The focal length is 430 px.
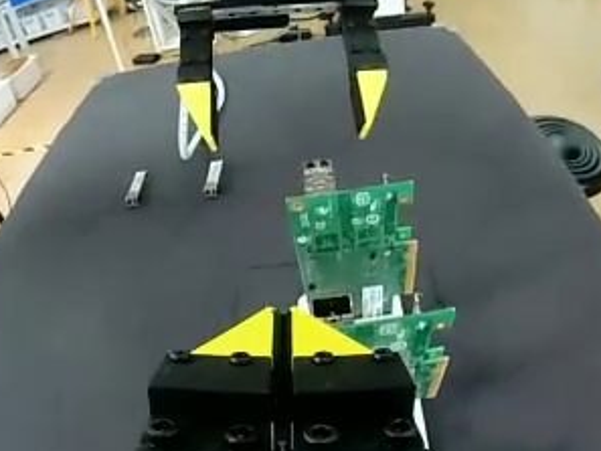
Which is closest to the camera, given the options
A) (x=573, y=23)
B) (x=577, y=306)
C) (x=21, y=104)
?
(x=577, y=306)

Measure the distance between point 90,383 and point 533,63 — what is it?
242.4 cm

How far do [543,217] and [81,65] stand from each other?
3407 mm

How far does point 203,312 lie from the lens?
0.348 metres

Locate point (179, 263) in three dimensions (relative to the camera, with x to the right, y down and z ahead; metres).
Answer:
(-0.113, 0.038, 0.388)

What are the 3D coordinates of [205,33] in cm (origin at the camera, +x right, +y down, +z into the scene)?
(-6.2, -12.2, 24.9)

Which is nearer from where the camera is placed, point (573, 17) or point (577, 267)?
point (577, 267)

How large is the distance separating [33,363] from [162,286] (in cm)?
14.7

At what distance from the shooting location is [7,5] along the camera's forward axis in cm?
276.7

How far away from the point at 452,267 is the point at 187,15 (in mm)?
282

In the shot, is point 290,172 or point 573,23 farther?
point 573,23

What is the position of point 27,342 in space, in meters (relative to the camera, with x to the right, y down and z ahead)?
(-0.255, 0.122, 0.335)

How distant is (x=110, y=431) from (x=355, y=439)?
27.9 cm

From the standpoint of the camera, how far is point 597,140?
960 mm

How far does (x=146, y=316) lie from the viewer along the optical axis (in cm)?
34.9

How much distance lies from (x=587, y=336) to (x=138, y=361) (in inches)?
13.85

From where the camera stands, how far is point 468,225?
0.370 m

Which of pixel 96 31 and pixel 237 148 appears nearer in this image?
pixel 237 148

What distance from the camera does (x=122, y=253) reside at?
0.405 m

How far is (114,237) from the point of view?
0.424 meters

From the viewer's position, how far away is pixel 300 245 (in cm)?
23.4

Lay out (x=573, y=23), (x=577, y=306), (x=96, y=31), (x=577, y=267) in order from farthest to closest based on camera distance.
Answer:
(x=96, y=31) → (x=573, y=23) → (x=577, y=267) → (x=577, y=306)

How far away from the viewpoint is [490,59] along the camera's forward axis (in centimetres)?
205.1
